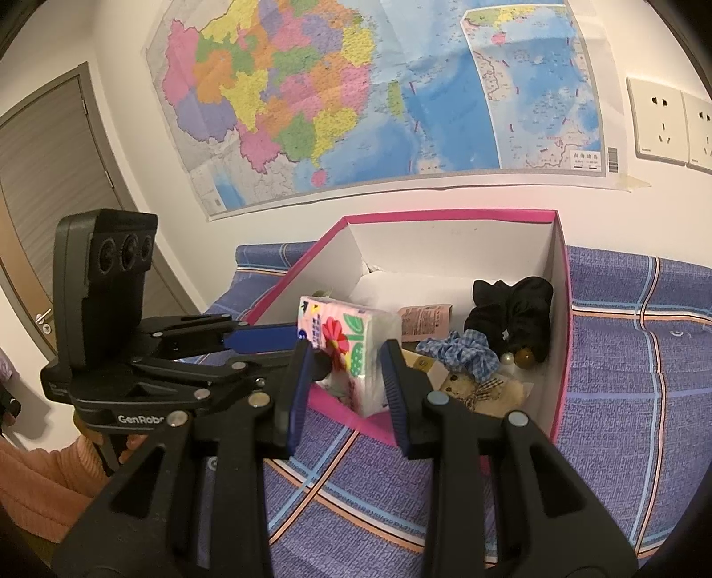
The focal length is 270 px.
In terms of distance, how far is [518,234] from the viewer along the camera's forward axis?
26.0 centimetres

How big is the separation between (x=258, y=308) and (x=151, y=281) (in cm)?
133.7

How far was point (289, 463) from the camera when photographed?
0.230 m

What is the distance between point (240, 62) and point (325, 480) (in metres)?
0.598

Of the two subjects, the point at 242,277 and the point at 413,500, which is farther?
the point at 242,277

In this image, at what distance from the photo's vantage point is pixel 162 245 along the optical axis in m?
1.241

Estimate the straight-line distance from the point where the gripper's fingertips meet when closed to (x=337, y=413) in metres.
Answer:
0.120

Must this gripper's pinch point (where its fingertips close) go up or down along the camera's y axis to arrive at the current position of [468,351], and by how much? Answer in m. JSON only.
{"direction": "down", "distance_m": 0.023}

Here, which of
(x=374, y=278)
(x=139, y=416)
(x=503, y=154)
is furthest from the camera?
(x=374, y=278)

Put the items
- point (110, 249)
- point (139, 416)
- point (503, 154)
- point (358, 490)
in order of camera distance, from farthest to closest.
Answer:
1. point (503, 154)
2. point (358, 490)
3. point (110, 249)
4. point (139, 416)

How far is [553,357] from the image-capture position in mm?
172

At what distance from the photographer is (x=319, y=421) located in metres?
0.266

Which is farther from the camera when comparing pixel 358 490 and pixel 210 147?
pixel 210 147

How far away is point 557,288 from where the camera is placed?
0.204m

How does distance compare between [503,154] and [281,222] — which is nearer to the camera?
[503,154]

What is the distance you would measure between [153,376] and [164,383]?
18 millimetres

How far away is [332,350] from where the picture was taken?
13.9 centimetres

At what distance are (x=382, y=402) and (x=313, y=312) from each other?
2.45 inches

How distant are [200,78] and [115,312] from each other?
56.5 cm

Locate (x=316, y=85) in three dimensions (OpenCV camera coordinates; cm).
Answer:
(-4.2, -26.7, 30.9)

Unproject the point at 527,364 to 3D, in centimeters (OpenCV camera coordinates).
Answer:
(16.9, 8.0, 20.9)

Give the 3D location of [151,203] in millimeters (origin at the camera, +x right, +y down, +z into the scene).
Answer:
(-952, -371, 1066)

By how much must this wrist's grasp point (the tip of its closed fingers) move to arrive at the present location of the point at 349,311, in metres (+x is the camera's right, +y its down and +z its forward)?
(0.000, -0.021, 0.001)

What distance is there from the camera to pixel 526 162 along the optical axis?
234mm

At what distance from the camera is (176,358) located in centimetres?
15.1

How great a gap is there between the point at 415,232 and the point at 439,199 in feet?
0.176

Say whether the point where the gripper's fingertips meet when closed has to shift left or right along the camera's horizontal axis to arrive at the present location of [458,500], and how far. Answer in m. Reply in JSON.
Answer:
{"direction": "right", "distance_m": 0.024}
